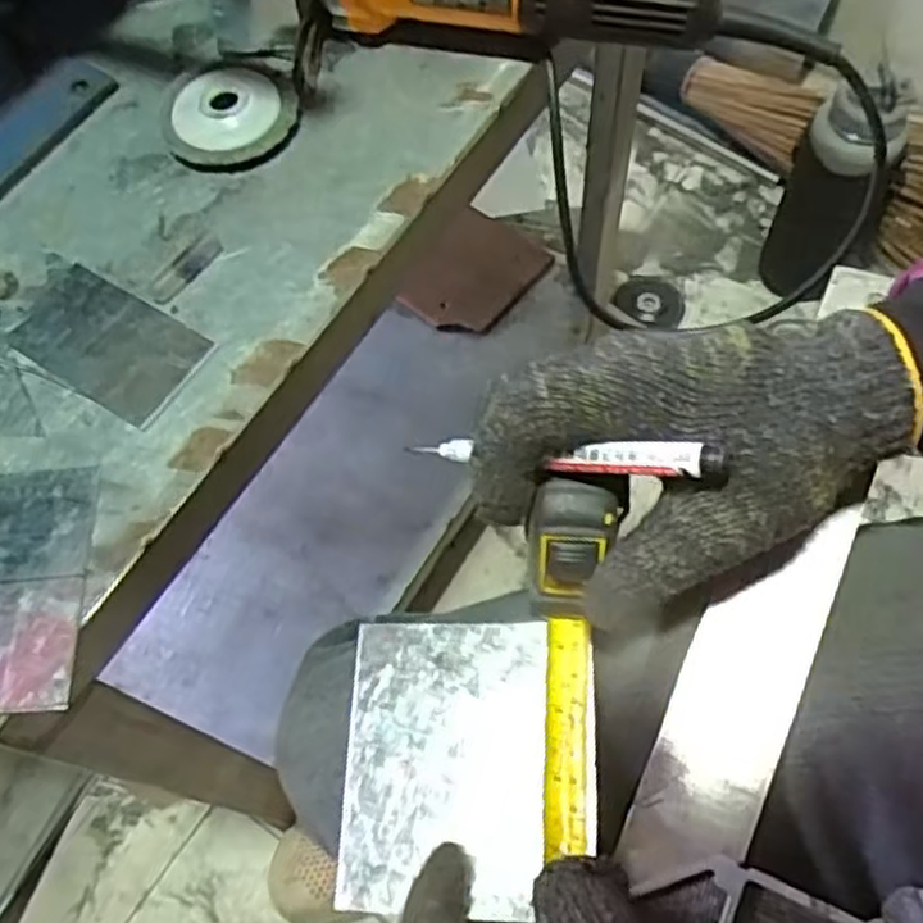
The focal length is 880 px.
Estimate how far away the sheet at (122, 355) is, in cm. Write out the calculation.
Endpoints: (34, 302), (178, 389)
Physical size ≈ 8.4 cm
Apparent size = √((178 - 34)² + (389 - 302)²) = 168 px
Distance = focal length × physical size / apparent size = 880 × 8.4 / 168 = 44.0 cm
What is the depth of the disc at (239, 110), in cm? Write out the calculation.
Endpoints: (161, 116), (300, 116)
Physical size ≈ 7.8 cm
Apparent size = 300 - 161 = 139 px
Distance = focal length × physical size / apparent size = 880 × 7.8 / 139 = 49.4 cm
